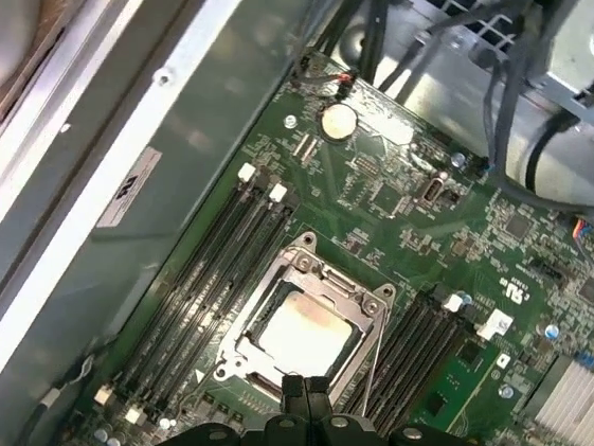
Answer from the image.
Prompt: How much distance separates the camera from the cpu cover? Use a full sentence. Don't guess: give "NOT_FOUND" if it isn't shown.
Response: The distance between the lens and the cpu cover is 24cm.

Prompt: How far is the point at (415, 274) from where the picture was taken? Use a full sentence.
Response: The point at (415, 274) lies at roughly 25cm from the camera.

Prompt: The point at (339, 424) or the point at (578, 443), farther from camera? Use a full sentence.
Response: Between the point at (339, 424) and the point at (578, 443), the object deeper in the scene is the point at (578, 443).

